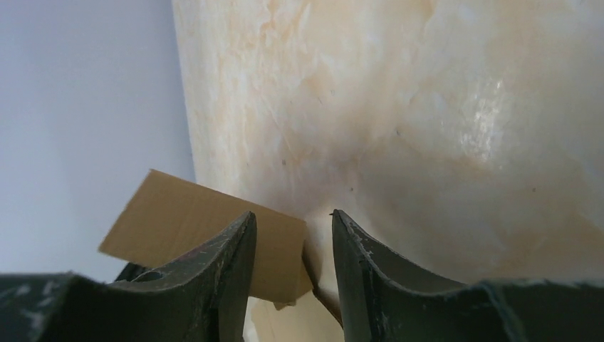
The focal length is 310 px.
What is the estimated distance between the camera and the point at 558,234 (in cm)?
7.9

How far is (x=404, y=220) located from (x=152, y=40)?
0.71m

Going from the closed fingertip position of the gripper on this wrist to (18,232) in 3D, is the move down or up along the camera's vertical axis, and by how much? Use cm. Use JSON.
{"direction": "down", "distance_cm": 11.6}

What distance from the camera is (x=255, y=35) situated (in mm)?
241

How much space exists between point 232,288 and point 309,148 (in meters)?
0.12

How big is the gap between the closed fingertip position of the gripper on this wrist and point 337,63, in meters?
0.08

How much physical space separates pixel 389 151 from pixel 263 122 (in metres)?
0.15

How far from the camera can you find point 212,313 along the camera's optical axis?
73 millimetres

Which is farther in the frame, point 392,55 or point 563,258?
point 392,55

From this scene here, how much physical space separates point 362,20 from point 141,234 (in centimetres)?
13.4

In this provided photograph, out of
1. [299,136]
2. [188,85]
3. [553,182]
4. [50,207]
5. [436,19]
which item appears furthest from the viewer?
[50,207]

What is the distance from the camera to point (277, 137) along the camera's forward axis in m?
0.24

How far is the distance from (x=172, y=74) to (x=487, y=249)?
745mm

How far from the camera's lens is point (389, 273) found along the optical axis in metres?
0.08

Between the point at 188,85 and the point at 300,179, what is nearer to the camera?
the point at 300,179

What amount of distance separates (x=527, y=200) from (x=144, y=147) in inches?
31.39

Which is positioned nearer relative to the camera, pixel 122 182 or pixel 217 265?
pixel 217 265

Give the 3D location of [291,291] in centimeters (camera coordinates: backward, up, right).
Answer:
(-15.7, -6.0, -0.5)

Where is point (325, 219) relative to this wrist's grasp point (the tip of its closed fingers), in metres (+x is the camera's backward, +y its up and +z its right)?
(-0.045, -0.008, 0.018)

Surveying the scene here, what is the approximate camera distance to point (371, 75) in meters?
0.13

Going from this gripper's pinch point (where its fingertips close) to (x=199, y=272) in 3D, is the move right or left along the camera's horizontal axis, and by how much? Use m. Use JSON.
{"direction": "left", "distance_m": 0.021}

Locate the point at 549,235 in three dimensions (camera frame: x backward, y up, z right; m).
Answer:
(-0.081, -0.017, 0.066)

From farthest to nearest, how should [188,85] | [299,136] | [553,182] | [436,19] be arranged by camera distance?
[188,85] > [299,136] > [436,19] > [553,182]

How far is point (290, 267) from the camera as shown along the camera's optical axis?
0.16m

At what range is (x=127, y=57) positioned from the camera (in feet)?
2.13

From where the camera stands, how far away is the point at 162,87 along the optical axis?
2.314 ft

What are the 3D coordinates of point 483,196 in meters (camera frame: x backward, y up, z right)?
(-0.095, -0.007, 0.057)
